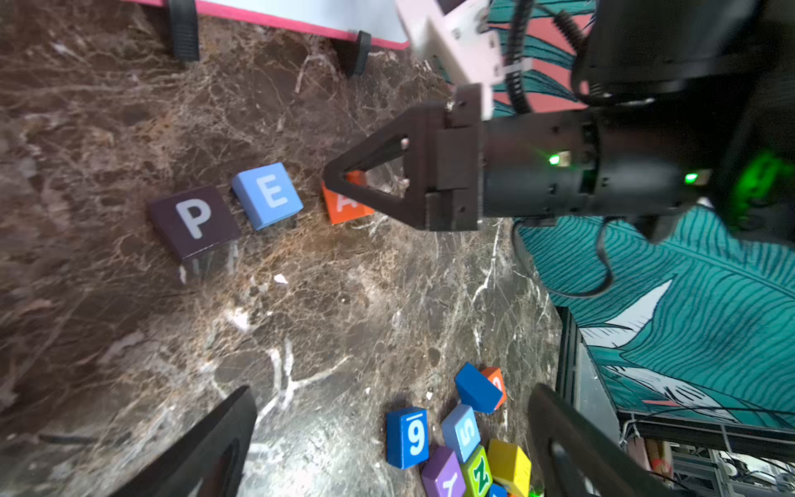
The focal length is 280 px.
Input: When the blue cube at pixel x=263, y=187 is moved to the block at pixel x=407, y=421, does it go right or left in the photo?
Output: right
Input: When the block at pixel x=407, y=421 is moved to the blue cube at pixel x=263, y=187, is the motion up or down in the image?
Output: up
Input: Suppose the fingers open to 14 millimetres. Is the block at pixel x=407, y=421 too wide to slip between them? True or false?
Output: True.
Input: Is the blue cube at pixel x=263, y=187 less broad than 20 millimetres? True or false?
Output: False.
